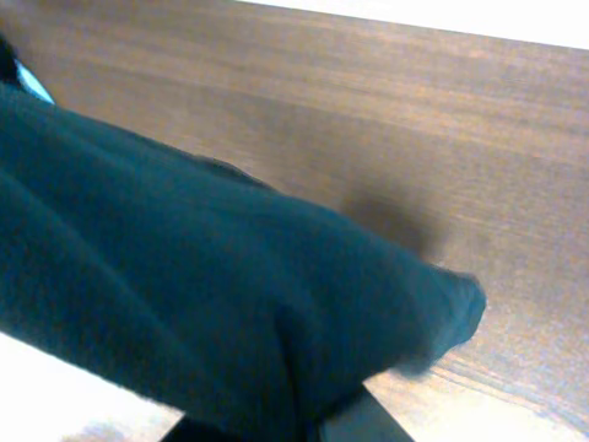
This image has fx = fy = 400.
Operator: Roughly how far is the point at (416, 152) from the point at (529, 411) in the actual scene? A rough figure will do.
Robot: 12 inches.
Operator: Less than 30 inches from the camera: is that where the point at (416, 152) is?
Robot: Yes.
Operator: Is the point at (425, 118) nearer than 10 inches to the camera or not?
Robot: No.
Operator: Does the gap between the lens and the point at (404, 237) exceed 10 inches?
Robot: Yes.
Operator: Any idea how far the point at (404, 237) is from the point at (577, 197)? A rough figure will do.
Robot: 8 inches.
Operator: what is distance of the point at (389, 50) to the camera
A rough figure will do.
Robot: 21 inches.
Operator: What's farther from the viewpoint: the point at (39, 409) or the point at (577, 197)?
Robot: The point at (39, 409).
